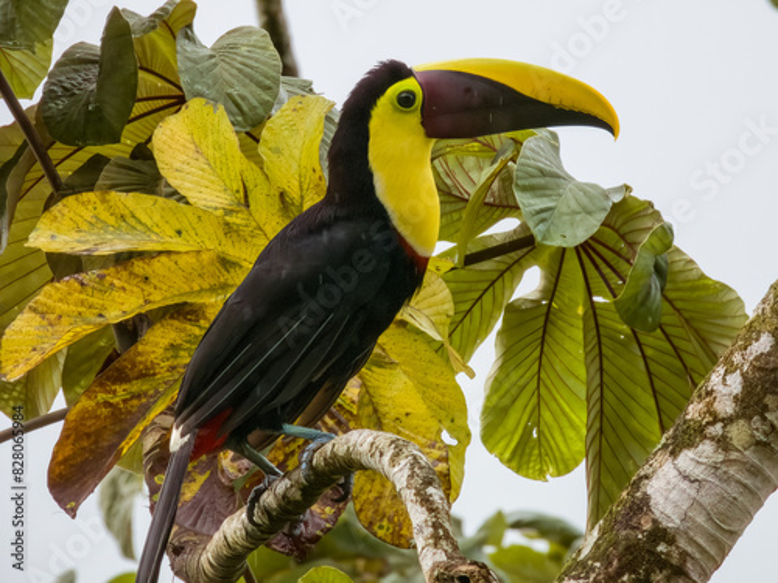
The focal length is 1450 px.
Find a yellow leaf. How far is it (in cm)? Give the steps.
Position in the image: (139, 226)
Edge pixels: (39, 223), (263, 238)
Apparent size = sqrt((263 - 39)^2 + (238 - 223)^2) = 225 px
Real size ≈ 16.8 cm
Depth = focal length * real size / apparent size = 1450 * 16.8 / 225 = 108.3 cm
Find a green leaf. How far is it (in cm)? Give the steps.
Position in the image: (540, 375)
Edge pixels: (528, 474), (553, 251)
Apparent size = sqrt((553 - 528)^2 + (474 - 251)^2) = 224 px
Real size ≈ 20.6 cm
Depth = focal length * real size / apparent size = 1450 * 20.6 / 224 = 133.3 cm
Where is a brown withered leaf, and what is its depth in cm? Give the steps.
Position in the image: (123, 404)
Edge pixels: (52, 495), (199, 305)
Apparent size = sqrt((199 - 52)^2 + (495 - 305)^2) = 240 px
Real size ≈ 18.3 cm
Depth = focal length * real size / apparent size = 1450 * 18.3 / 240 = 110.6 cm
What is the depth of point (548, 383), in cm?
132.8
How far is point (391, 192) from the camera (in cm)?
113.1
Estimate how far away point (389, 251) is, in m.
1.110
